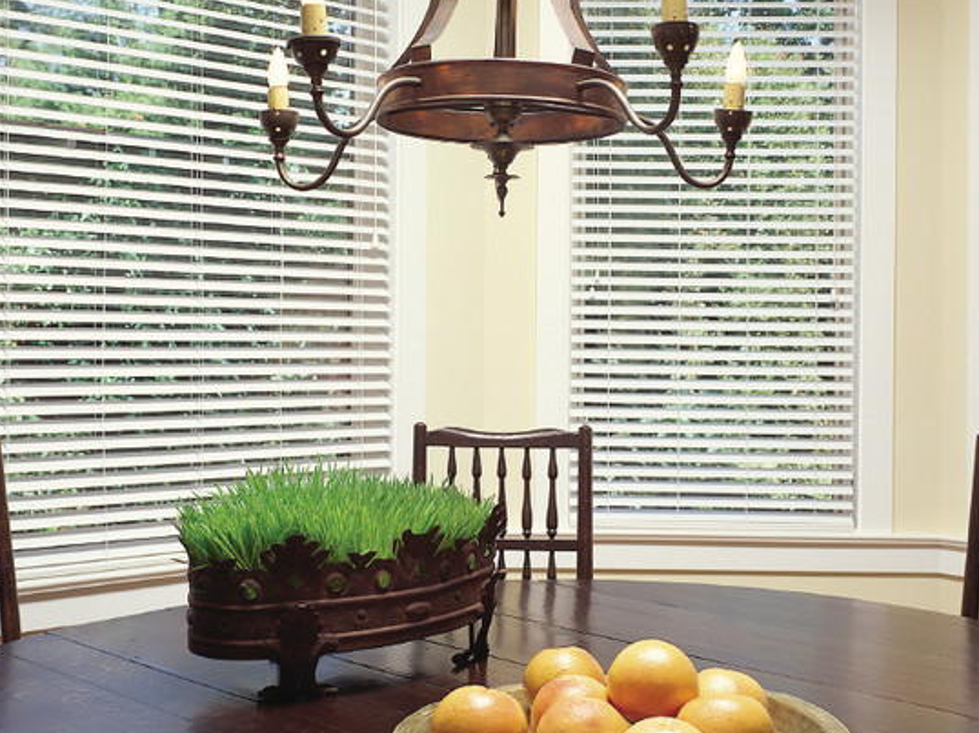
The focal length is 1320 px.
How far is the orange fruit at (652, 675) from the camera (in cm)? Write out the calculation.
Endpoints: (606, 680), (697, 680)
Real size: about 10.0 cm
Size in the image = 697 - 606 = 91 px
Depth = focal length * real size / size in the image = 1320 * 10.0 / 91 = 145.1 cm
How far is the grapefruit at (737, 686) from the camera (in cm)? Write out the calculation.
Endpoints: (697, 682), (766, 693)
Real size: about 7.9 cm
Size in the image = sqrt((766 - 697)^2 + (693 - 682)^2) = 70 px
Depth = focal length * real size / size in the image = 1320 * 7.9 / 70 = 149.0 cm
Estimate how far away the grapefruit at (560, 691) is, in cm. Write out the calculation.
Endpoints: (529, 719), (606, 687)
Real size: about 9.0 cm
Size in the image = sqrt((606 - 529)^2 + (719 - 687)^2) = 83 px
Depth = focal length * real size / size in the image = 1320 * 9.0 / 83 = 143.1 cm
